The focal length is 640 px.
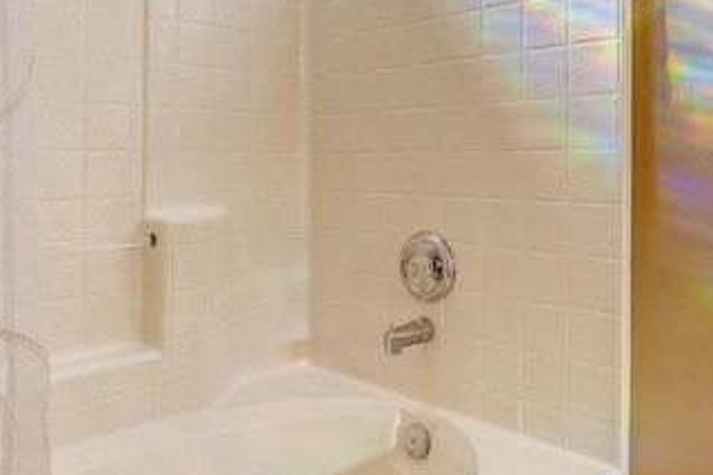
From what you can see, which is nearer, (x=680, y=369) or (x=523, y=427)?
(x=680, y=369)

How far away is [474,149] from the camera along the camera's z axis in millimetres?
1515

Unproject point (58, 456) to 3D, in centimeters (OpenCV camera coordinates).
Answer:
(-64, 46, 152)

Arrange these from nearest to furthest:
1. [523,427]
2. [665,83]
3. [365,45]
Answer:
1. [665,83]
2. [523,427]
3. [365,45]

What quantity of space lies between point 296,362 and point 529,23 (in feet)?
4.01

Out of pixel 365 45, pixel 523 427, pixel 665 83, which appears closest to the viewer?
pixel 665 83

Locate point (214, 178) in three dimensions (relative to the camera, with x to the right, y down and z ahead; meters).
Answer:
(-0.38, -0.17, 1.80)

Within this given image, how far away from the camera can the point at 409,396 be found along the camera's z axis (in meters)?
1.73

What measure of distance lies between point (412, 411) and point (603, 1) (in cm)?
107

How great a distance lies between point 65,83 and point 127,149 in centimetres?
21

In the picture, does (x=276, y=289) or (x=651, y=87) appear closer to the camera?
(x=651, y=87)

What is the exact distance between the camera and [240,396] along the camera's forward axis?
184 cm

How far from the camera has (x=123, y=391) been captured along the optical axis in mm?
1643

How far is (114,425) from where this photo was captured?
1.64 metres

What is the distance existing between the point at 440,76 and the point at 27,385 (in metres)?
1.24

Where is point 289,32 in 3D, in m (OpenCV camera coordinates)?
(-0.20, -0.63, 1.91)

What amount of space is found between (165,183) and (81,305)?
35 centimetres

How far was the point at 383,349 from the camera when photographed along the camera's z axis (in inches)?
70.9

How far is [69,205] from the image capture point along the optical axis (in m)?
1.56

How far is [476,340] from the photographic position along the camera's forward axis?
1.55m

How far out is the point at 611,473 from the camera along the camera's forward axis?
1.31 metres

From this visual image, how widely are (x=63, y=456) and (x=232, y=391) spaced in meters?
0.45

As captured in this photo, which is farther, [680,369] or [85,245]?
[85,245]
